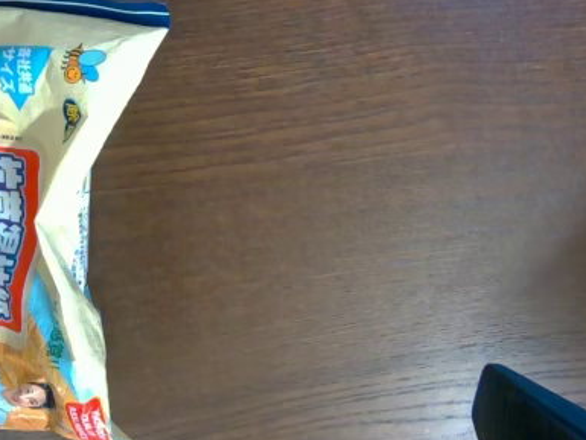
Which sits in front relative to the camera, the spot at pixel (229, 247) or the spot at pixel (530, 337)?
the spot at pixel (229, 247)

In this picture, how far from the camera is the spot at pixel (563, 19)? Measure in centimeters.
27.7 centimetres

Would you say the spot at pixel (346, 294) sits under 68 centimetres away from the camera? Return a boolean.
true

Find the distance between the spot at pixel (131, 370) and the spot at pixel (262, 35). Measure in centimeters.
19.7 centimetres

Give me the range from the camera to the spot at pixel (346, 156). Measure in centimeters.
27.1 centimetres

